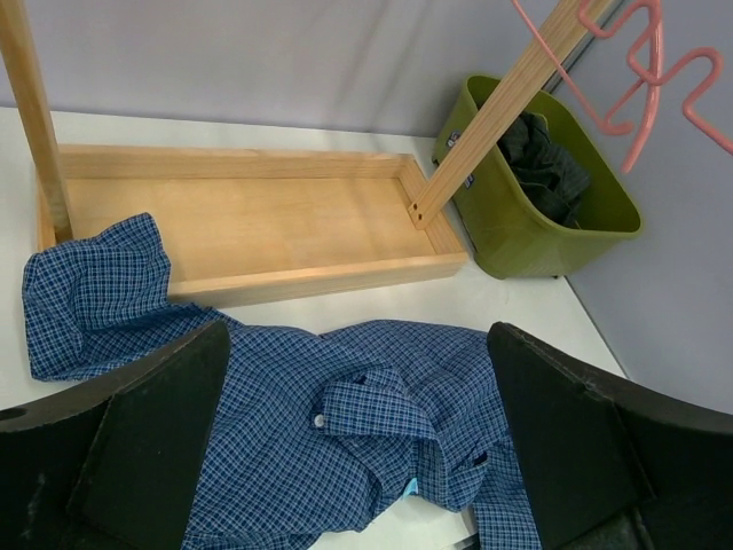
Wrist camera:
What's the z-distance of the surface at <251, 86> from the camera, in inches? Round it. about 28 inches
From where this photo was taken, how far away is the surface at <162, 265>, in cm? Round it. about 44 centimetres
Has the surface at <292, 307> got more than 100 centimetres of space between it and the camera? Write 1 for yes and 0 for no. 0
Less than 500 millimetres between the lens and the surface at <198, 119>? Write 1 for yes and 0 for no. 0
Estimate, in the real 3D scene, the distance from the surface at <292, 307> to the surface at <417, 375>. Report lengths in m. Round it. about 0.19 metres
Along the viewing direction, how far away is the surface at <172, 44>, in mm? about 621 millimetres
